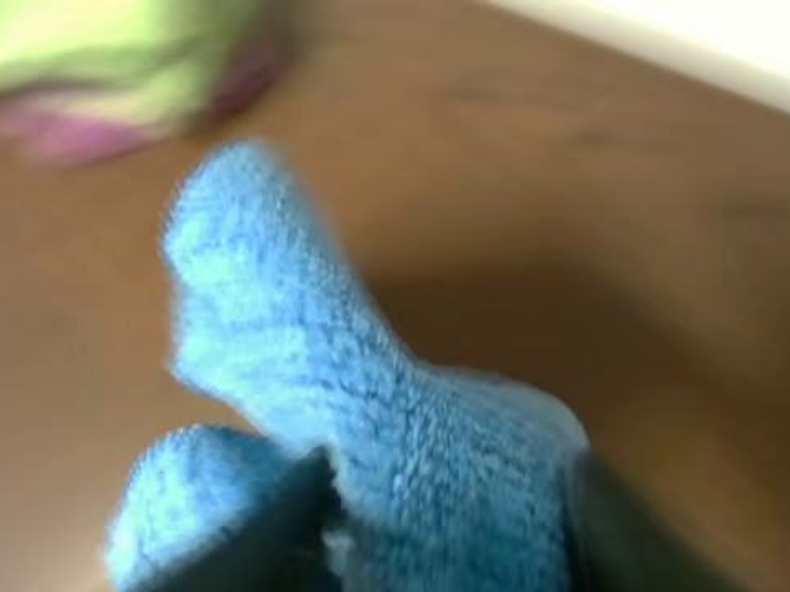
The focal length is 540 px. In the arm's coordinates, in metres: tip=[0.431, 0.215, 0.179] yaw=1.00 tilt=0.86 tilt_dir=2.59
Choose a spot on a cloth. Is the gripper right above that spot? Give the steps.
Cloth: at (450, 446)
Spot straight below the gripper: (453, 489)
Gap right in the image ≈ -0.001 m
Gap up in the image ≈ 0.007 m
Image right, in the arm's axes = (cos(yaw), sin(yaw)) = (cos(1.00), sin(1.00)) = (0.540, 0.841)
Image up, in the arm's axes = (-sin(yaw), cos(yaw)) = (-0.841, 0.540)
Move = gap right × image right + gap up × image up = -0.001 × (0.540, 0.841) + 0.007 × (-0.841, 0.540) = (-0.006, 0.003) m
Target = tip + move = (0.431, 0.215) + (-0.006, 0.003) = (0.425, 0.218) m
Length of the move = √((-0.006)² + 0.003²) = 0.007 m
Lined up (within 0.02 m)? 0.007 < 0.02, so yes
